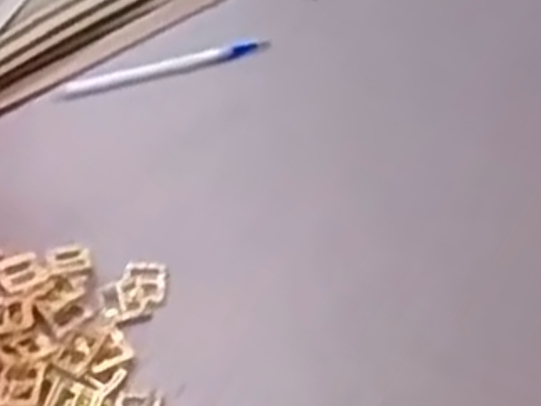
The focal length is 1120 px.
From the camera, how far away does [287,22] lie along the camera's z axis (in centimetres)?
58.0

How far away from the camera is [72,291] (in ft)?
1.584

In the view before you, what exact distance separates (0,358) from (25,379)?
0.050 feet

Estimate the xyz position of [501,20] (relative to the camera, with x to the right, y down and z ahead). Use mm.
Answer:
(120, -94, 591)

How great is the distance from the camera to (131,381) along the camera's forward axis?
459mm

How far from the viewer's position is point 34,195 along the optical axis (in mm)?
525

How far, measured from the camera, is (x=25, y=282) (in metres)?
0.485

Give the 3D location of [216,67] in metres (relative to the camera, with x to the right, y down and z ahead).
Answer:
(-0.027, -0.068, 0.568)

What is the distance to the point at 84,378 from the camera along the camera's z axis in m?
0.457

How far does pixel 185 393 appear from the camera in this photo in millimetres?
456

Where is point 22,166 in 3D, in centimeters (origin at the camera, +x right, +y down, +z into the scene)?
(-11.8, -1.7, 52.9)

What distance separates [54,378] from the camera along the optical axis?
45.5 cm

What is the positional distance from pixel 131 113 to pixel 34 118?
0.157ft

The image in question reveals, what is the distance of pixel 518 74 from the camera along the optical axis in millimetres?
585
